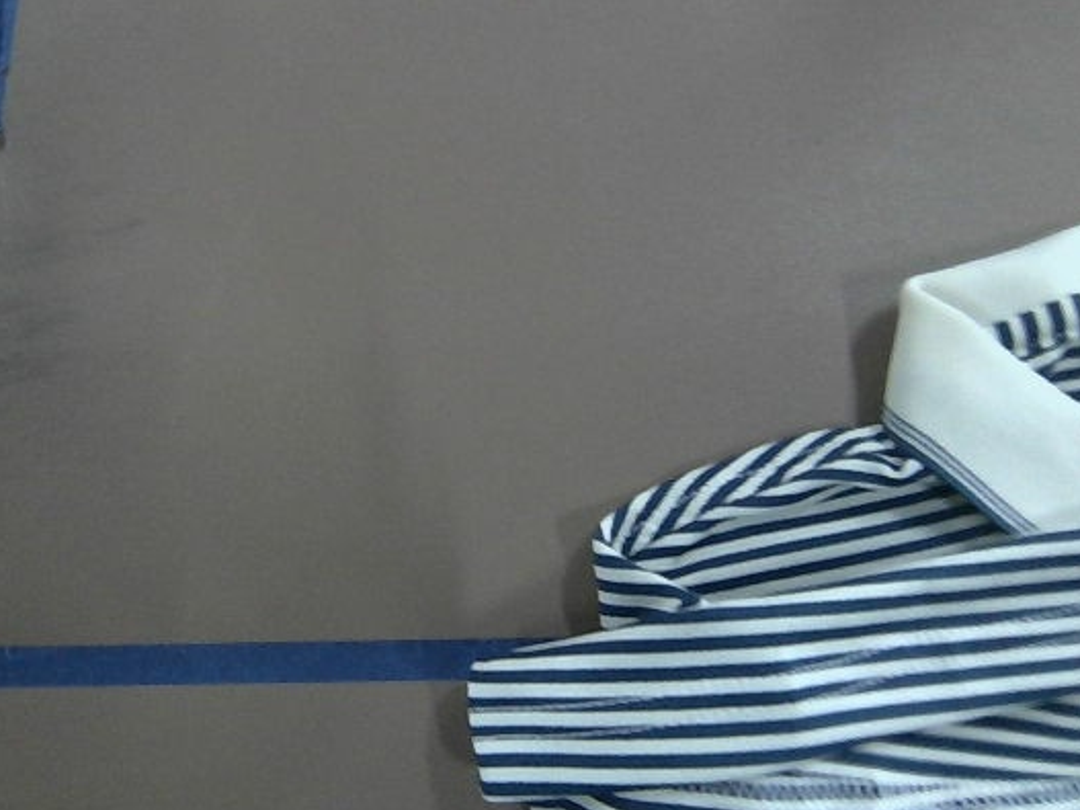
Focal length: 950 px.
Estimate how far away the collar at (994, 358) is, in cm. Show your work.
Actual size ≈ 7.0 cm
Endpoints: (994, 257), (994, 519)
Size in the image = 519 − 257 = 262 px
Distance from the camera = focal length × actual size / size in the image = 950 × 7.0 / 262 = 25.4 cm
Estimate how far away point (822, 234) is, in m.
0.268
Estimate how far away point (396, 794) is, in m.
0.230
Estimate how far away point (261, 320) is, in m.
0.264
